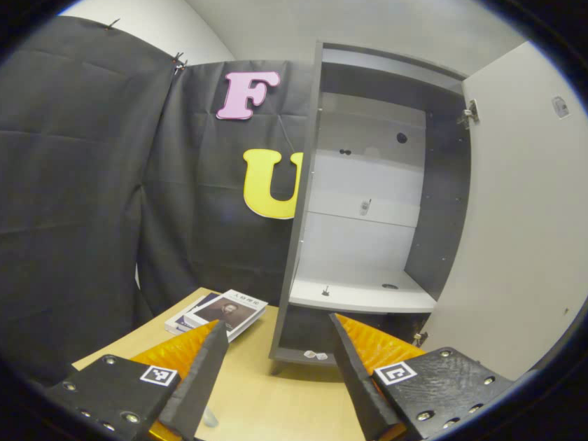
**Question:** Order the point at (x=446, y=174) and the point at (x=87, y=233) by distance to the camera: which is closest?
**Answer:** the point at (x=446, y=174)

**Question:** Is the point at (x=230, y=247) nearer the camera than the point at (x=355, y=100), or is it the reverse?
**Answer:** the point at (x=355, y=100)

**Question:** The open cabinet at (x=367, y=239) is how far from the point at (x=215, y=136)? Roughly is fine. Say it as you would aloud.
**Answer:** eighty-five centimetres

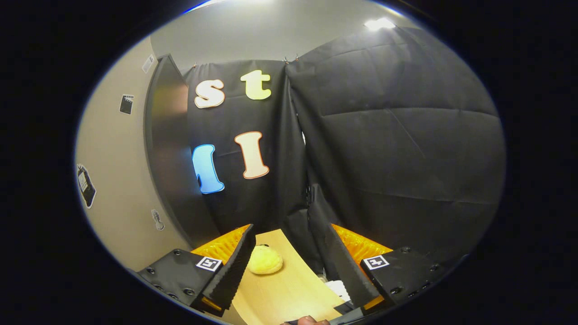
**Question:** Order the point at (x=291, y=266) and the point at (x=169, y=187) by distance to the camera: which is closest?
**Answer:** the point at (x=169, y=187)

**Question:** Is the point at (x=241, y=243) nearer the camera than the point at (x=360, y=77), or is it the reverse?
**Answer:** the point at (x=241, y=243)

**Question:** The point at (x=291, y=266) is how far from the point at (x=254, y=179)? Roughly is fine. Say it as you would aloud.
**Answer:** sixty centimetres

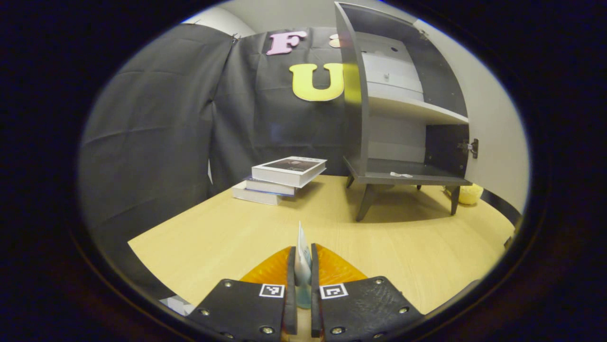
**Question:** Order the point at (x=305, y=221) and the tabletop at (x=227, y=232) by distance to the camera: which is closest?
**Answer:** the tabletop at (x=227, y=232)

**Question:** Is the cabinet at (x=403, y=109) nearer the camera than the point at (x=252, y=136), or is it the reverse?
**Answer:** the cabinet at (x=403, y=109)

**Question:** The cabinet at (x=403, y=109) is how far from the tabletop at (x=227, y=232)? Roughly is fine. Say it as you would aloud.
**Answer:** fifty-eight centimetres

